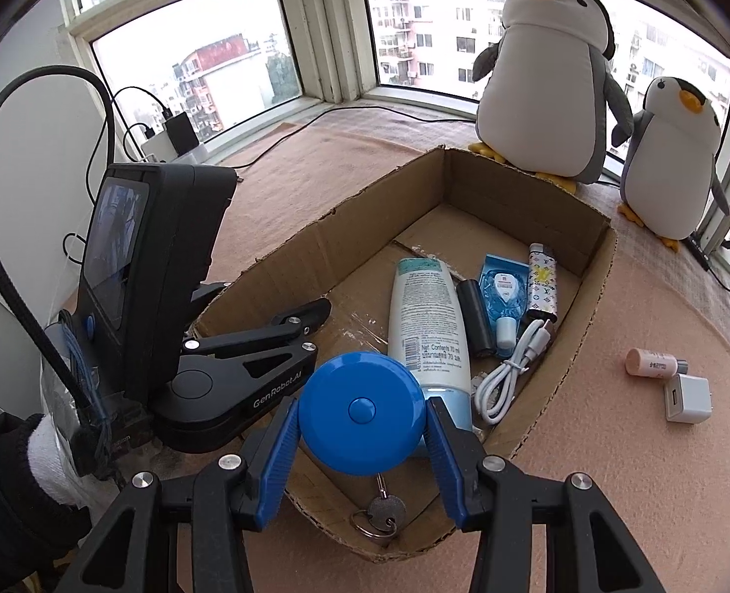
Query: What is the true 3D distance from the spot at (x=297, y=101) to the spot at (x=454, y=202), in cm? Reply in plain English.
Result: Somewhere around 47.4 centimeters.
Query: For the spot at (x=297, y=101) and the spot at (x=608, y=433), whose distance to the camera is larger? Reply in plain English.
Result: The spot at (x=297, y=101) is the more distant one.
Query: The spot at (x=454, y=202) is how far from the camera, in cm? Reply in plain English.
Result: I'd say 28.1 centimeters.
